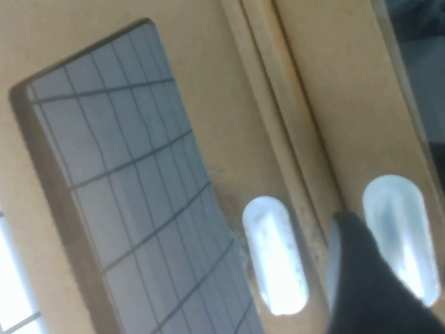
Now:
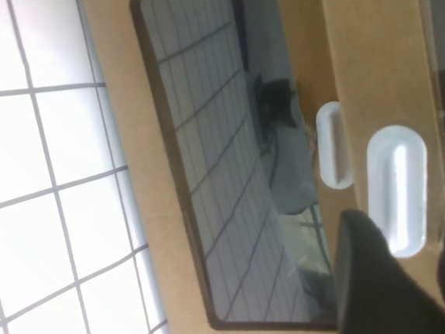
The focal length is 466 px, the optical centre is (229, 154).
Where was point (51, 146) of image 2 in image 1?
out of view
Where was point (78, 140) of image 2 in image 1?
out of view
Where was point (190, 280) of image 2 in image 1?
out of view
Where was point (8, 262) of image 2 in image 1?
out of view
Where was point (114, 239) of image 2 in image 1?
out of view
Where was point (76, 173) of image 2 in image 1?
out of view
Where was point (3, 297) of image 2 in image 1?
out of view
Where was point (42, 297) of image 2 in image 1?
out of view
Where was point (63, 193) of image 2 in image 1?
out of view
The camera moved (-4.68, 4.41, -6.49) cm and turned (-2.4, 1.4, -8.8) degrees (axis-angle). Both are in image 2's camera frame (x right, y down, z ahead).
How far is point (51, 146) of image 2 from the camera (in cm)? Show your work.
Match in image 1: out of view, so can't triangulate
Estimated depth ≈ 23.4 cm
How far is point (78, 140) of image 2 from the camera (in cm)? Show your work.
Match in image 1: out of view, so can't triangulate
Estimated depth ≈ 24.9 cm
